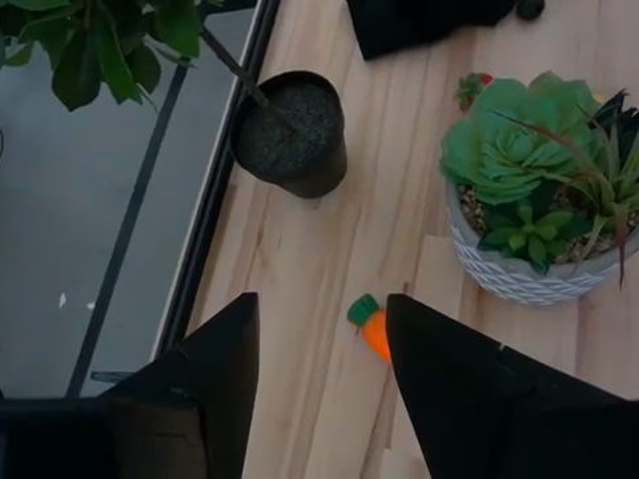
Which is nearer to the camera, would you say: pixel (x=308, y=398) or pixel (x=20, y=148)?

Pixel (x=308, y=398).

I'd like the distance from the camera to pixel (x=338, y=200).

Around 19 in.

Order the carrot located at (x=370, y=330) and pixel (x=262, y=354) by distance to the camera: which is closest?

The carrot located at (x=370, y=330).

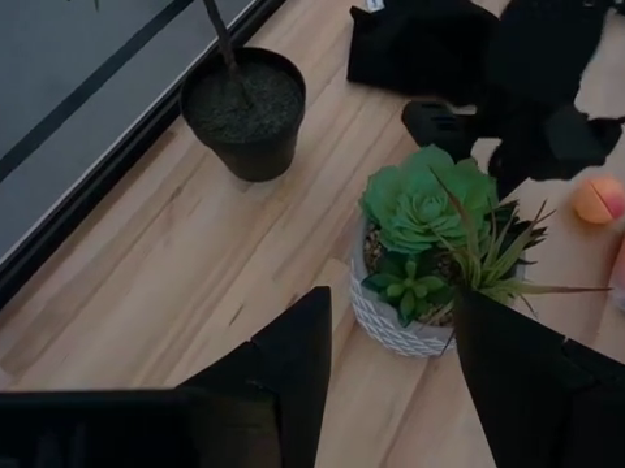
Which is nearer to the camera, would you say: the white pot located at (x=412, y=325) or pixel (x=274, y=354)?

Pixel (x=274, y=354).

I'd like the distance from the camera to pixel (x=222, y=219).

Around 18 in.

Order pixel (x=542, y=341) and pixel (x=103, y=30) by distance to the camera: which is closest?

Pixel (x=542, y=341).

